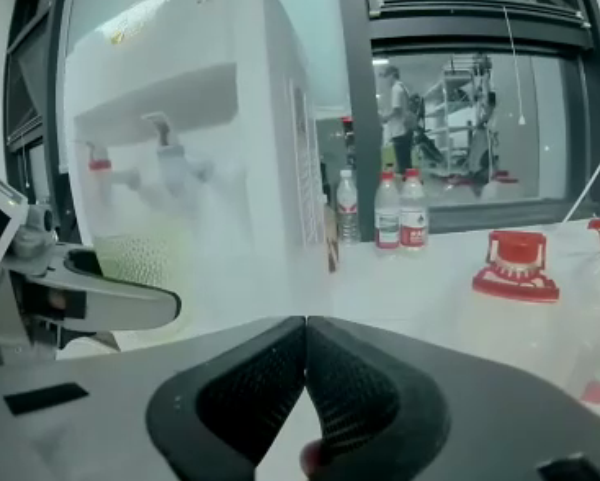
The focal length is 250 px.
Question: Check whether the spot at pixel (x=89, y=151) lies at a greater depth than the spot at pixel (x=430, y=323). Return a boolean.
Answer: False

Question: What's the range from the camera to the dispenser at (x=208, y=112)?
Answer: 21.9 cm

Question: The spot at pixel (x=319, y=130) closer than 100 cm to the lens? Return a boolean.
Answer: True

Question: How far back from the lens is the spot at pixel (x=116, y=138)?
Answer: 25.2 cm

